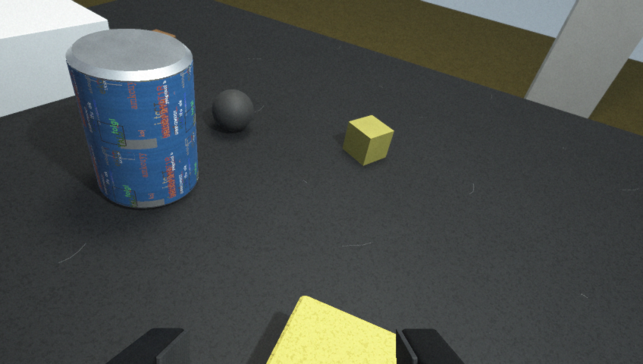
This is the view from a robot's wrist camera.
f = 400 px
Input: am i right that the point at (292,161) is further from camera than the can at (137,114)
A. Yes
B. No
Output: A. Yes
Input: Give me the direct distance from the cube at (367,139) to the box at (39,50).
A. 49.1 centimeters
B. 30.3 centimeters
C. 18.7 centimeters
Output: B. 30.3 centimeters
Input: closest to cam between the cube at (367,139) and the point at (326,218)?
A. the point at (326,218)
B. the cube at (367,139)
Output: A. the point at (326,218)
Input: Tell me the distance from the viewpoint to the box at (39,50).
A. 8.1 centimeters
B. 16.9 centimeters
C. 35.1 centimeters
D. 3.9 centimeters
Output: C. 35.1 centimeters
